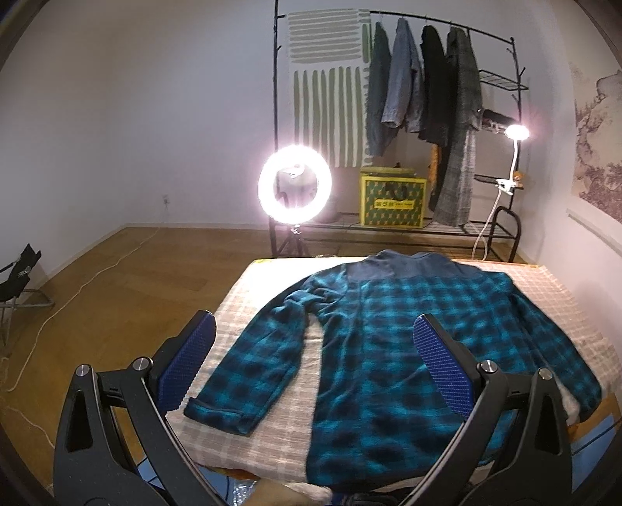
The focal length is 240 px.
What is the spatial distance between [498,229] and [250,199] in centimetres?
184.4

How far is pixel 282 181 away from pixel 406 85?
646 mm

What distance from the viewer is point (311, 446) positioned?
275 millimetres

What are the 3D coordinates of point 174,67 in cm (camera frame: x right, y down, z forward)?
(-115.7, -151.6, 133.6)

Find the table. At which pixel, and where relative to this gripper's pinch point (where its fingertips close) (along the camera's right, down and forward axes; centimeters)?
(268, 432), offset (-7.1, 26.2, 17.0)

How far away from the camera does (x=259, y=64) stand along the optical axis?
1281 mm

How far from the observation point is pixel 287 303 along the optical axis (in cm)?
56.0

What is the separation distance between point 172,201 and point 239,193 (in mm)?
711

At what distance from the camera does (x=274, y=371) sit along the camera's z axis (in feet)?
1.376

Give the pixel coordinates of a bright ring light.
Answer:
(294, 184)

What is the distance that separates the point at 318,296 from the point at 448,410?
0.416 metres

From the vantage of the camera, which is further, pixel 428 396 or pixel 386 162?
pixel 386 162

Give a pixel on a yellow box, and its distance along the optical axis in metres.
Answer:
(392, 201), 1.157 metres

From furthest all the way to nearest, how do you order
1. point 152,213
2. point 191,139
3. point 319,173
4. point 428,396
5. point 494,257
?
1. point 152,213
2. point 191,139
3. point 494,257
4. point 319,173
5. point 428,396

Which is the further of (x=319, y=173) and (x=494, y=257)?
(x=494, y=257)

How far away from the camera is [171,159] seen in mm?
1699

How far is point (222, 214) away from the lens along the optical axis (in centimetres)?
185.8

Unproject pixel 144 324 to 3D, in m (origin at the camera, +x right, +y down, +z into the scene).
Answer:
(-0.845, 0.381, 0.950)

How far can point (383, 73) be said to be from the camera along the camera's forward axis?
0.784m

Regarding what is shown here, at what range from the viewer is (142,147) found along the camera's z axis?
1.677m
